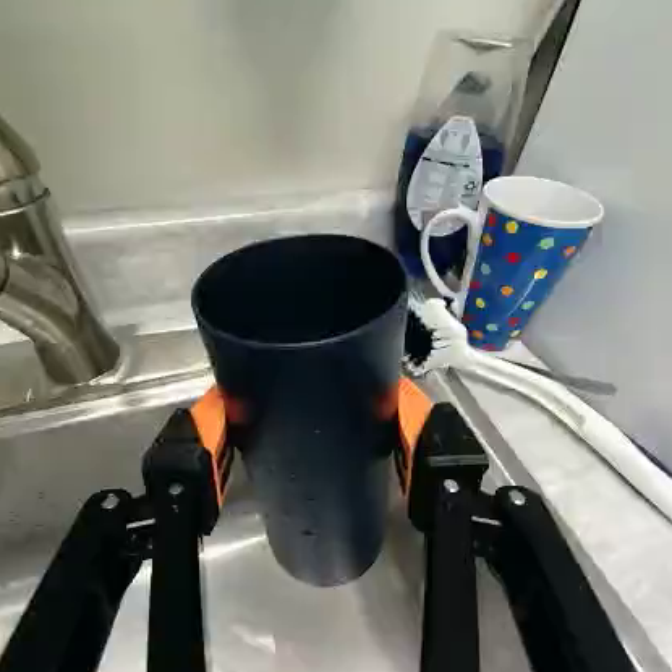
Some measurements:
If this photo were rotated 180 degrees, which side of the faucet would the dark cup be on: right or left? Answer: left
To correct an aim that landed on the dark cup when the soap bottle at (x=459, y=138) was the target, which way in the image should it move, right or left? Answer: right
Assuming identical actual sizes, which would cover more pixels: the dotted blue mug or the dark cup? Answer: the dark cup
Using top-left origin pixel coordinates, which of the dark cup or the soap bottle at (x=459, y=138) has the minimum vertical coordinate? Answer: the soap bottle
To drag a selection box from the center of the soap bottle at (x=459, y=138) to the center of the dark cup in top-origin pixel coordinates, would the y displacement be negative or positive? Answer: positive
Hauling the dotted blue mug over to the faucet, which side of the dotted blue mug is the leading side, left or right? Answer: left
